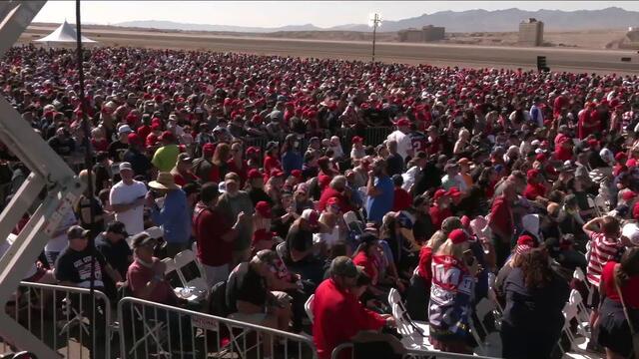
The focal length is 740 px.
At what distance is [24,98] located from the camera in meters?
17.5

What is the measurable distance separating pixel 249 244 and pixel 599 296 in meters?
3.45

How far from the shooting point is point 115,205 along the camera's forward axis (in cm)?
843

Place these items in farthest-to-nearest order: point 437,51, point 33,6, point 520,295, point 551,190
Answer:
point 437,51
point 551,190
point 520,295
point 33,6

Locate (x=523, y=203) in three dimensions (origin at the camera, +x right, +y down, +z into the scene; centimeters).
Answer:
(249, 30, 906)

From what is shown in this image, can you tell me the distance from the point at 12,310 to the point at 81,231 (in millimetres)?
924

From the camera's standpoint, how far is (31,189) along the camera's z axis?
3.91 m

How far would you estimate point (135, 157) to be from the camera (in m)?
10.9

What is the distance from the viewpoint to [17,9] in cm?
355

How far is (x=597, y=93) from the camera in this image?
2419cm

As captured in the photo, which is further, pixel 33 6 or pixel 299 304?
pixel 299 304

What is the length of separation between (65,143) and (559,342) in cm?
845

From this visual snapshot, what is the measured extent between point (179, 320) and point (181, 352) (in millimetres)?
265

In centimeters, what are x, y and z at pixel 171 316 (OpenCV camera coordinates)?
(-121, 112, 606)

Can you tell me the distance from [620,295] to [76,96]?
50.3 feet

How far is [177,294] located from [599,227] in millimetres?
4565

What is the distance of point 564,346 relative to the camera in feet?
23.2

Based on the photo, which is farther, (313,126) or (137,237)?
(313,126)

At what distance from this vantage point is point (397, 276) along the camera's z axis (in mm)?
8078

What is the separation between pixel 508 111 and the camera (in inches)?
822

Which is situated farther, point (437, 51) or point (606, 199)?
point (437, 51)

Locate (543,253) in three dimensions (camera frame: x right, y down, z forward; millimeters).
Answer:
(1738, 577, 5770)

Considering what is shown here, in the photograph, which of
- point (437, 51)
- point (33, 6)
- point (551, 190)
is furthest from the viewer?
point (437, 51)
